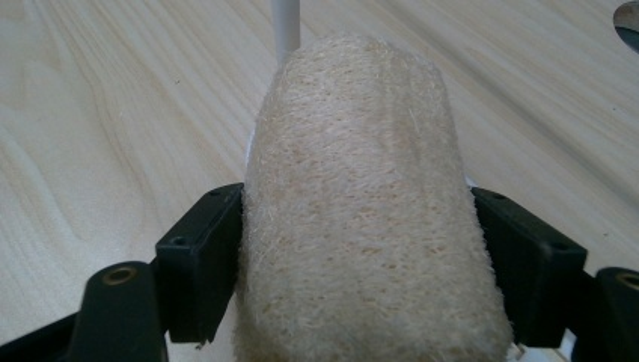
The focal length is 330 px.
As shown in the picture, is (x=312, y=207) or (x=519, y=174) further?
(x=519, y=174)

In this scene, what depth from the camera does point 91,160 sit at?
0.444 ft

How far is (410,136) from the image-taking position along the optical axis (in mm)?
83

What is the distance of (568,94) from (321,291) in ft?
0.55

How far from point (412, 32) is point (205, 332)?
0.17 m

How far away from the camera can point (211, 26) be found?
0.17 metres

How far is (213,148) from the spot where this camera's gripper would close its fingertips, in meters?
0.06

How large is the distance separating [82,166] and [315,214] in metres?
0.12

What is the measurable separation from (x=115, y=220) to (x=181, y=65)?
78 mm

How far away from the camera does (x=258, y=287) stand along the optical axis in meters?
0.07

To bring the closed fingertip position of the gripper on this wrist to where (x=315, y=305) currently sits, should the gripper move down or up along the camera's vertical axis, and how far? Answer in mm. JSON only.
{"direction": "down", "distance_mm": 18}

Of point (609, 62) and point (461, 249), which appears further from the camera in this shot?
point (609, 62)

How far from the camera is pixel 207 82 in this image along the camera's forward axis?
15.4cm

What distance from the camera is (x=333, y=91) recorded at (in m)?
0.09

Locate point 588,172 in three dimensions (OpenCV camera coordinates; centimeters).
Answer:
(11.9, -0.4, 14.4)

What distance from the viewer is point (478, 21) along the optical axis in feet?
0.58

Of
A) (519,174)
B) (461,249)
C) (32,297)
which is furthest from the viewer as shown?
(519,174)

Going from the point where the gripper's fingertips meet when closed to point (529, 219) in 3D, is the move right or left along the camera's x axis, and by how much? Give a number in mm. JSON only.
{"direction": "right", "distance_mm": 39}

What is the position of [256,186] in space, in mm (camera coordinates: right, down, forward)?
(-16, 1, 84)

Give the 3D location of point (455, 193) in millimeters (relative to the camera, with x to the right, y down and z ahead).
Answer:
(33, 3, 80)

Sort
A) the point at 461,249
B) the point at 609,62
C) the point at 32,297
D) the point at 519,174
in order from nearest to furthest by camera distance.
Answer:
the point at 461,249 < the point at 32,297 < the point at 519,174 < the point at 609,62

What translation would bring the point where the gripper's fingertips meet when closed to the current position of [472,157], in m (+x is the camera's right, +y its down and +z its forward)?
(0.059, -0.017, 0.032)

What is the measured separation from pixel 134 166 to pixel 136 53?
6.2cm

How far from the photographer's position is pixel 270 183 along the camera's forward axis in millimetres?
81

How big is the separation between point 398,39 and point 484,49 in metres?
0.04

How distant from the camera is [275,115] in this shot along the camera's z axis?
90 mm
